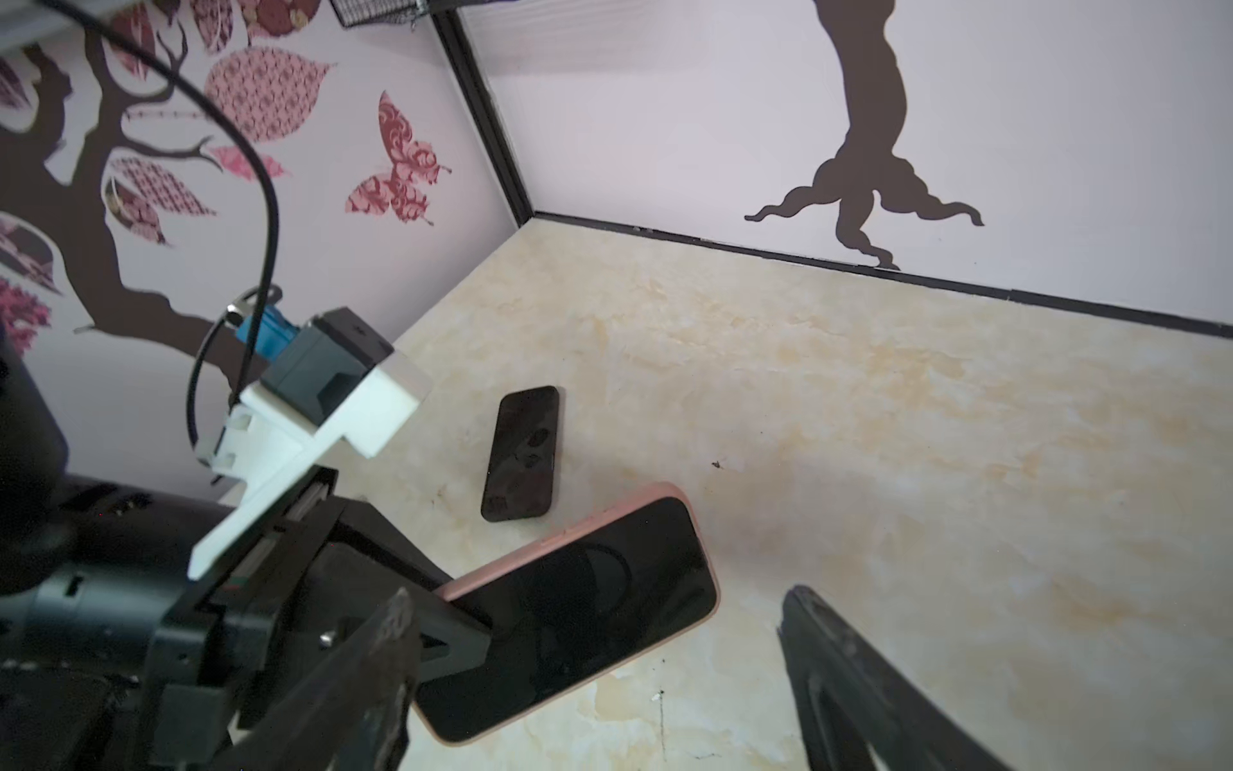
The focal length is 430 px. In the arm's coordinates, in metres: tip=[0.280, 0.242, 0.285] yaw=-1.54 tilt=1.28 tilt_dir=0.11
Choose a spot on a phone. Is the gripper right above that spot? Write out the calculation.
Phone: pixel (586, 608)
Going straight down, the gripper lands at: (696, 762)
Error right in the image ≈ -0.031 m
Error up in the image ≈ 0.038 m
Image right, in the arm's axes = (cos(yaw), sin(yaw)) = (cos(-1.54), sin(-1.54)) = (0.031, -1.000)
Image up, in the arm's axes = (-sin(yaw), cos(yaw)) = (1.000, 0.031)
Move = error right * image right + error up * image up = -0.031 * (0.031, -1.000) + 0.038 * (1.000, 0.031) = (0.037, 0.032) m
Target = tip + move = (0.280, 0.242) + (0.037, 0.032) = (0.317, 0.274) m
Distance to move = sqrt(0.037^2 + 0.032^2) = 0.049 m
Lined up (within 0.02 m)? 0.049 >= 0.02, so no
